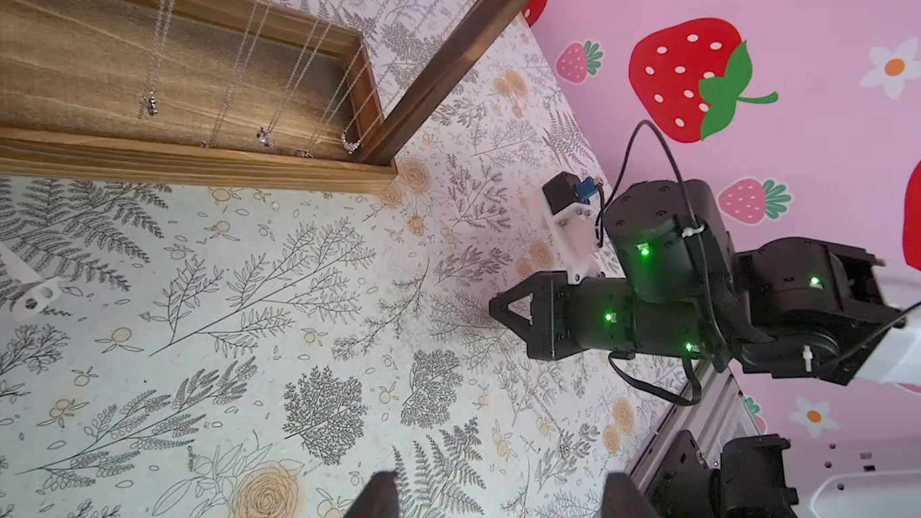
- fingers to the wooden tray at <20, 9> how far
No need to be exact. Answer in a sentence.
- The wooden tray at <20, 9> sits 0.42 m from the gripper's fingertips.
